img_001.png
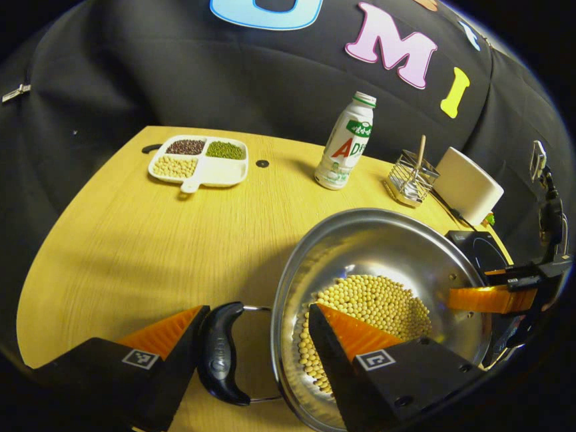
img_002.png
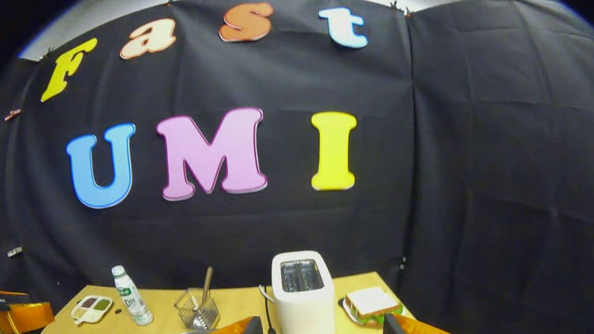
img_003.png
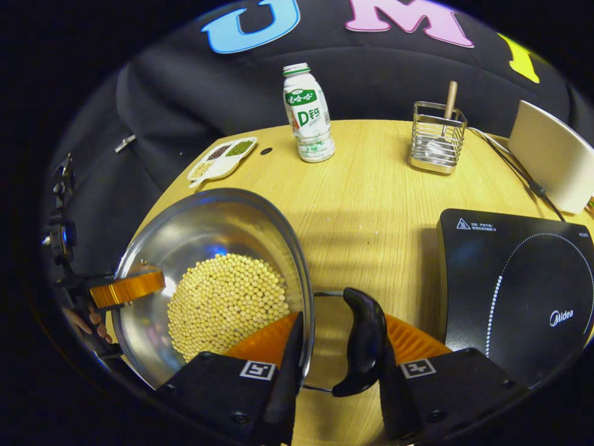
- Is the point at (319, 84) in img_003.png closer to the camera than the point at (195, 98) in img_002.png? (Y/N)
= Y
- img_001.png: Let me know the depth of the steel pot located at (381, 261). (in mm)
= 254
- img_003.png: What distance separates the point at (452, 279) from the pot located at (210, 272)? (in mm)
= 239
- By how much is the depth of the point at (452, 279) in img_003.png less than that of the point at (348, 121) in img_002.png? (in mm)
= 822
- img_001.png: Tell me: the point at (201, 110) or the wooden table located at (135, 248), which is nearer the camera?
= wooden table located at (135, 248)
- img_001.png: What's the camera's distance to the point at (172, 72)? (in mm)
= 340
